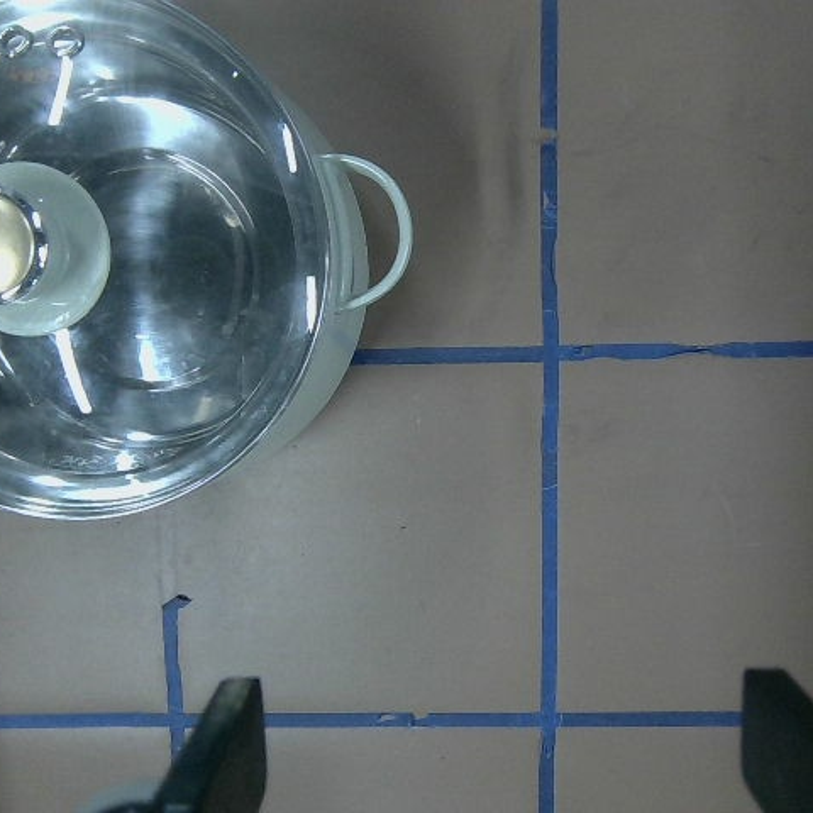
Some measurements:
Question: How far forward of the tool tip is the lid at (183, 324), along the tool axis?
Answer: 22.7 centimeters

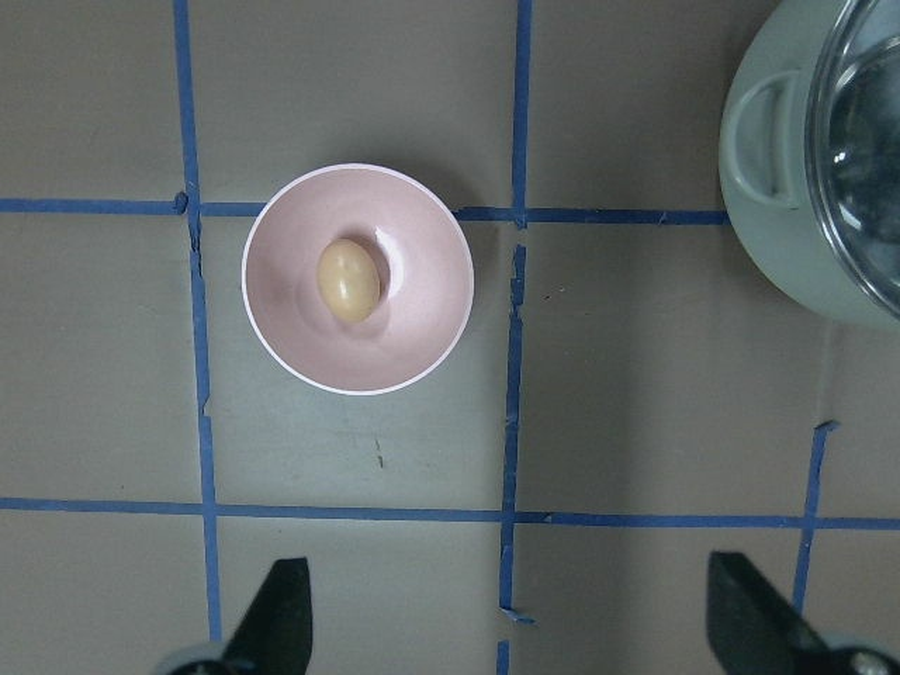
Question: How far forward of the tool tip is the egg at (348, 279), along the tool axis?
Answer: 29.0 centimeters

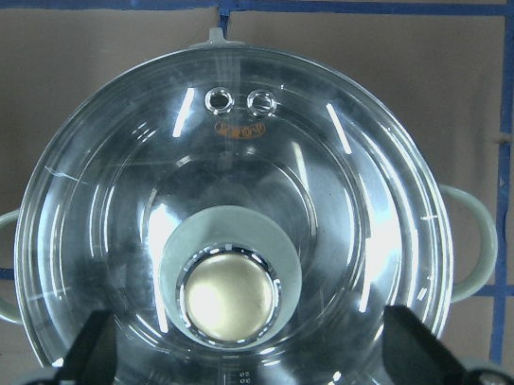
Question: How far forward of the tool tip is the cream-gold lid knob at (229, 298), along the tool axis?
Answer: 2.3 centimeters

